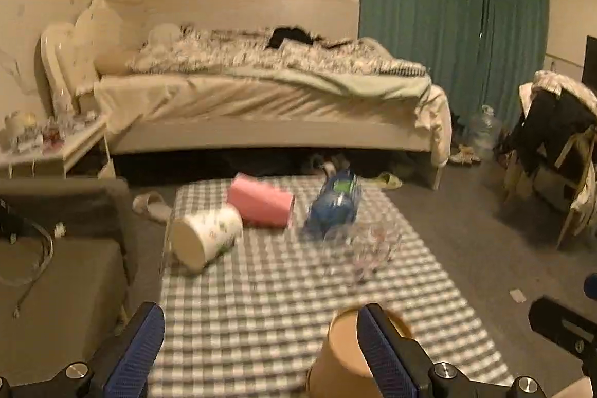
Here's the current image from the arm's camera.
Q: Roughly how long would you say the white printed cup at pixel 201,235 is in inches? Tell me briefly.
A: Roughly 4.0 in at its longest.
Q: Roughly how long would you say the pink cup at pixel 261,203 is in inches? Tell me briefly.
A: Roughly 4.0 in at its longest.
Q: Could you work out the distance between the white printed cup at pixel 201,235 and the pink cup at pixel 261,203 in inches? Tell me briefly.
A: That's roughly 5.0 in.
Q: closest to cam between the pink cup at pixel 261,203 and the white printed cup at pixel 201,235? Tell me briefly.
A: That's the white printed cup.
Q: Tell me which of the brown paper cup at pixel 344,393 and the blue bottle at pixel 336,205 is more distant from the lens. Tell me briefly.
A: Probably the blue bottle.
